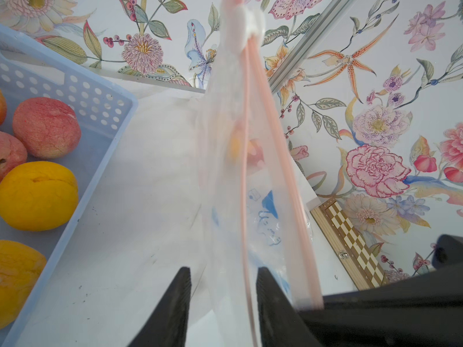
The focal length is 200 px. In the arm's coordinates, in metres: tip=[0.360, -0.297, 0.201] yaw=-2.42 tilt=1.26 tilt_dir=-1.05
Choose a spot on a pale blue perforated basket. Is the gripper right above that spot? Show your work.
Pale blue perforated basket: at (93, 90)
Where the gripper would land: (132, 321)
Offset right in the image ~ -0.138 m
Offset up in the image ~ 0.226 m
Image right, in the arm's axes = (cos(yaw), sin(yaw)) = (cos(-2.42), sin(-2.42)) = (-0.751, -0.661)
Image up, in the arm's axes = (-sin(yaw), cos(yaw)) = (0.661, -0.751)
Move = offset right * image right + offset up * image up = -0.138 * (-0.751, -0.661) + 0.226 * (0.661, -0.751) = (0.253, -0.079) m
Goal = tip + move = (0.360, -0.297) + (0.253, -0.079) = (0.613, -0.376) m
Distance to move = sqrt(0.253**2 + (-0.079)**2) = 0.265 m
Lined up (within 0.02 m)? 0.265 >= 0.02, so no
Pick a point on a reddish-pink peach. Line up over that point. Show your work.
Reddish-pink peach: at (46, 127)
Where the gripper would land: (132, 321)
Offset right in the image ~ -0.154 m
Offset up in the image ~ 0.153 m
Image right, in the arm's axes = (cos(yaw), sin(yaw)) = (cos(-2.42), sin(-2.42)) = (-0.751, -0.661)
Image up, in the arm's axes = (-sin(yaw), cos(yaw)) = (0.661, -0.751)
Move = offset right * image right + offset up * image up = -0.154 * (-0.751, -0.661) + 0.153 * (0.661, -0.751) = (0.217, -0.013) m
Goal = tip + move = (0.360, -0.297) + (0.217, -0.013) = (0.577, -0.310) m
Distance to move = sqrt(0.217**2 + (-0.013)**2) = 0.217 m
Lined up already (within 0.02 m)? 0.217 >= 0.02, so no
